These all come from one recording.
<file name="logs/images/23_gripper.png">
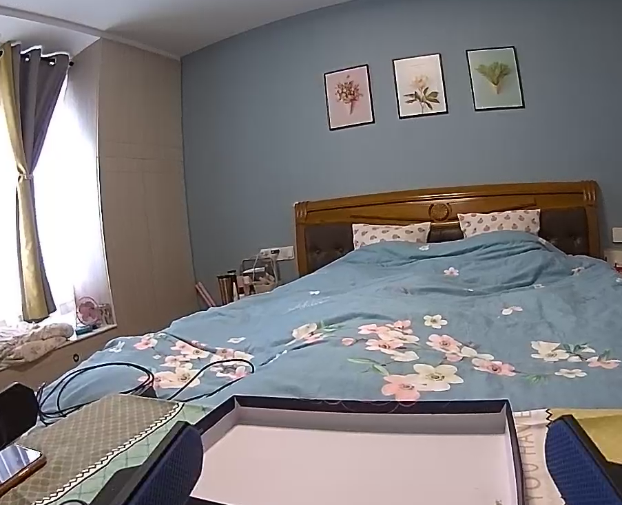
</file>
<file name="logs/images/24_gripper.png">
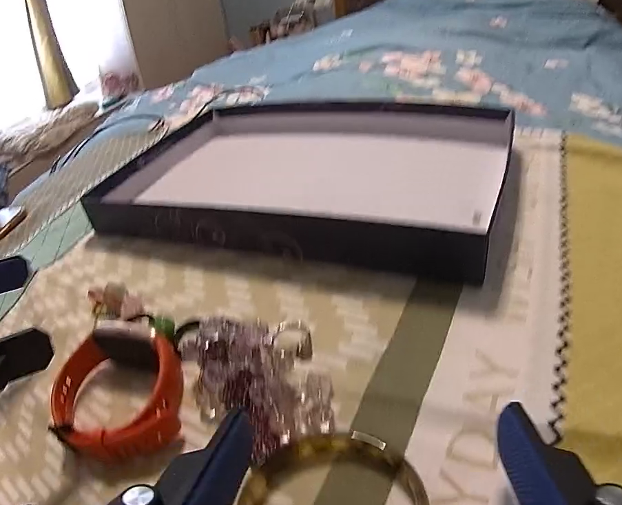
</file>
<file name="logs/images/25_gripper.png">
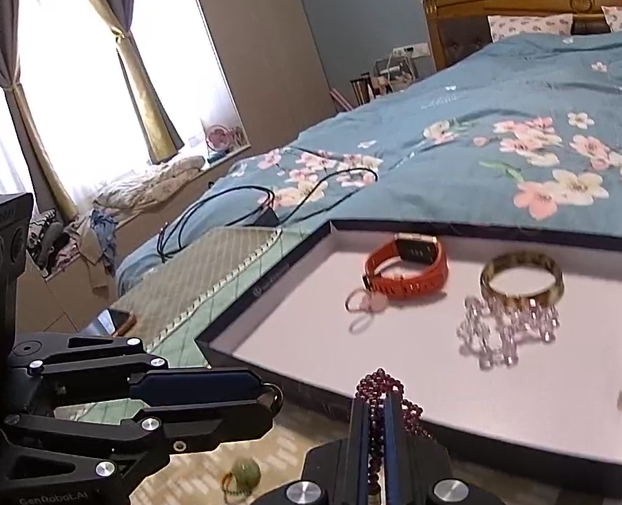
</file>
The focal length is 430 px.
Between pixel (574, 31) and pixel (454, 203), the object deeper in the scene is pixel (574, 31).
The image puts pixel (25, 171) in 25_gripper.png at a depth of 1.93 m.
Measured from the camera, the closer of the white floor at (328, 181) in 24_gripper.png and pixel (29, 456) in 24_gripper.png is pixel (29, 456) in 24_gripper.png.
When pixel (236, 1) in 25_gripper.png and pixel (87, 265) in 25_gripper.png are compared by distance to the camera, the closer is pixel (87, 265) in 25_gripper.png.
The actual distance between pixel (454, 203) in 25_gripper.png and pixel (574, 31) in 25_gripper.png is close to 1.74 m.
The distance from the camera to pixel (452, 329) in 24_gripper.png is 0.17 m.
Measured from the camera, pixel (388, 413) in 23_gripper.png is 0.39 m away.
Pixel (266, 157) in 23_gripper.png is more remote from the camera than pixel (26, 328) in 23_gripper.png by 0.83 m.
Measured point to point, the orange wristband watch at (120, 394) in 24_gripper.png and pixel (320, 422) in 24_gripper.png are 0.10 m apart.
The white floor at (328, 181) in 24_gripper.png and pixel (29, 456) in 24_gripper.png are 0.25 m apart.
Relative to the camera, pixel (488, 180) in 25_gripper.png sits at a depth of 0.56 m.
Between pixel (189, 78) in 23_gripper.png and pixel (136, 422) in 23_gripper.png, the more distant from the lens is pixel (189, 78) in 23_gripper.png.
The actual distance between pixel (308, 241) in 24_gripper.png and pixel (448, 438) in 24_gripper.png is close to 0.12 m.
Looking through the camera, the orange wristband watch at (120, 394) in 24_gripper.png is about 0.18 m away.
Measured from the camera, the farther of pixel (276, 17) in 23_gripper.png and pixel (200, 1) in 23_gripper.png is pixel (276, 17) in 23_gripper.png.
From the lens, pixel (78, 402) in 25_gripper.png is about 0.18 m away.
